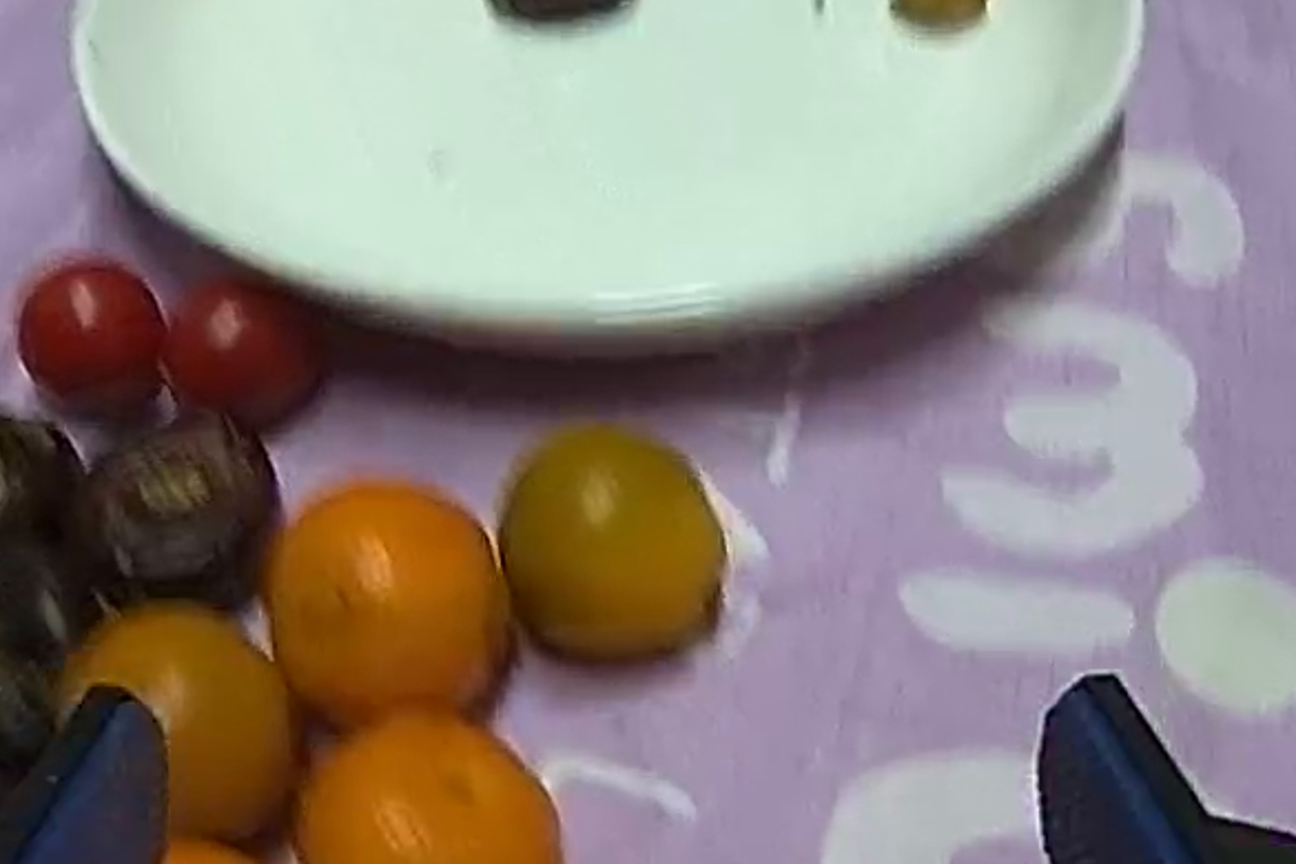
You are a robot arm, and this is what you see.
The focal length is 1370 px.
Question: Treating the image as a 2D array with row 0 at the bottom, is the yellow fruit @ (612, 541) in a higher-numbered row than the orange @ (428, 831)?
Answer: yes

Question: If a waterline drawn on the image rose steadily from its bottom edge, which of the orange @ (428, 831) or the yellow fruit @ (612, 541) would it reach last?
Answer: the yellow fruit

